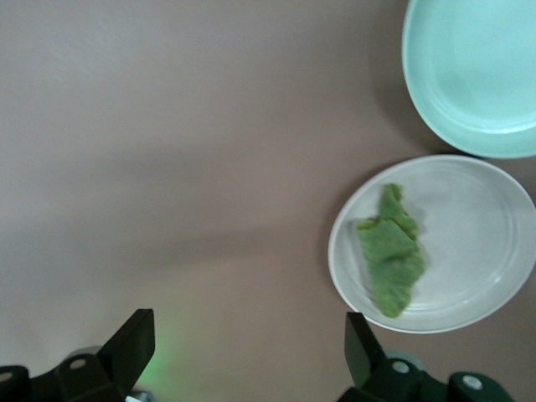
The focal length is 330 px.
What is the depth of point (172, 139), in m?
0.32
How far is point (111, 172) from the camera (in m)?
0.34
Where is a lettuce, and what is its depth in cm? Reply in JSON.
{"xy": [389, 264], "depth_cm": 32.9}
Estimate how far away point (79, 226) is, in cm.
36.9
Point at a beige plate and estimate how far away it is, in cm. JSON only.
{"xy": [486, 243], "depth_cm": 32.8}
